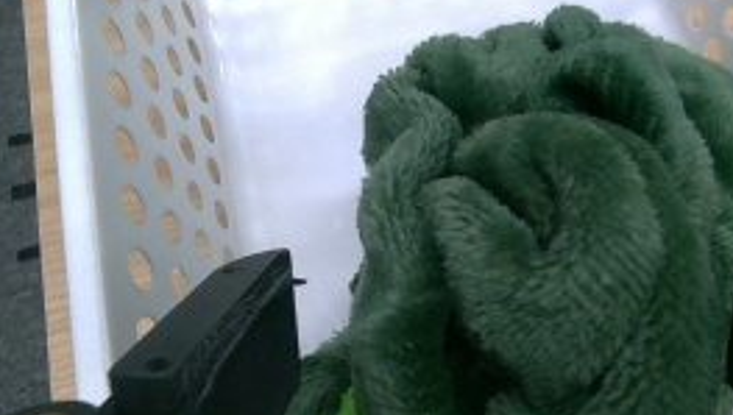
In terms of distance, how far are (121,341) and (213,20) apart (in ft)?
0.46

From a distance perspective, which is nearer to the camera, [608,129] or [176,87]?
[608,129]

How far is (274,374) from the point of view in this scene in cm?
9.0

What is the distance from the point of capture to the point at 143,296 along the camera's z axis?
0.406ft

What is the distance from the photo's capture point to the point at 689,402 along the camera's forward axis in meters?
0.07

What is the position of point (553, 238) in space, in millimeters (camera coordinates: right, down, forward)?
(26, 4, 83)

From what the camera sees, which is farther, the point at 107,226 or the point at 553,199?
the point at 107,226

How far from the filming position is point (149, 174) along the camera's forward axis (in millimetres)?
143

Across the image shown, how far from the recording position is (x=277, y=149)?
0.20 meters

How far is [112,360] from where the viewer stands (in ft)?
0.35

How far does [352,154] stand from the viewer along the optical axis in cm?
19.7

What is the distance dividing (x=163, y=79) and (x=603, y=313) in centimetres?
13.4

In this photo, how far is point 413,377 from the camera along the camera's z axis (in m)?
0.08

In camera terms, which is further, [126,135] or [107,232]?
[126,135]

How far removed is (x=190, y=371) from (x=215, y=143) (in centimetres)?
13.4

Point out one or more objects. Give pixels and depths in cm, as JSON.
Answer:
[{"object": "glossy perforated white plastic basket", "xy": [124, 126], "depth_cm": 13.9}]

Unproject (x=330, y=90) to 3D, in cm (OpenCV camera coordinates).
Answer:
(-1.1, -3.8, 20.6)

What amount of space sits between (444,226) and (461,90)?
44mm
